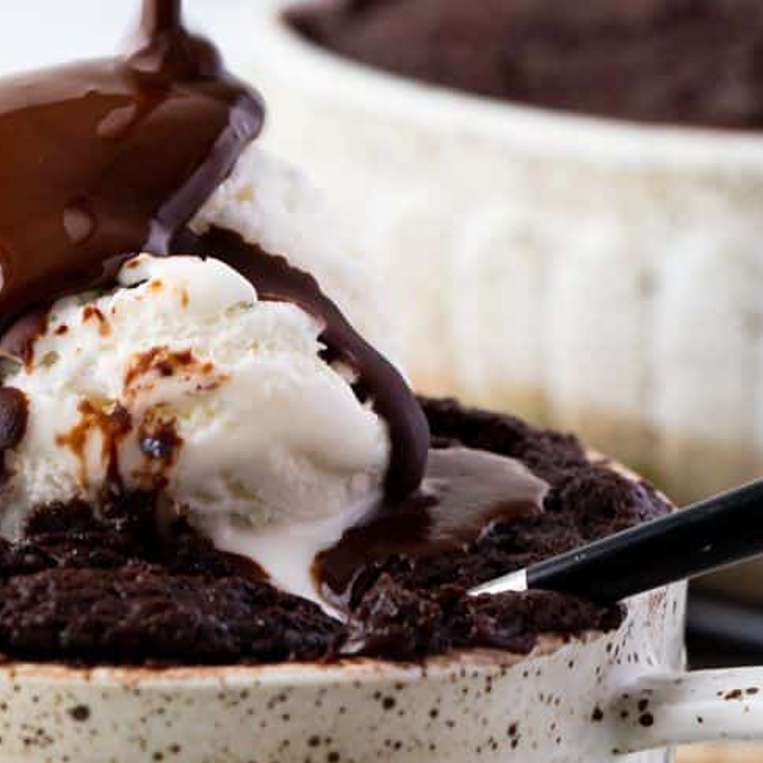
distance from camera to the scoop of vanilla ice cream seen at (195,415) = 53.6 cm
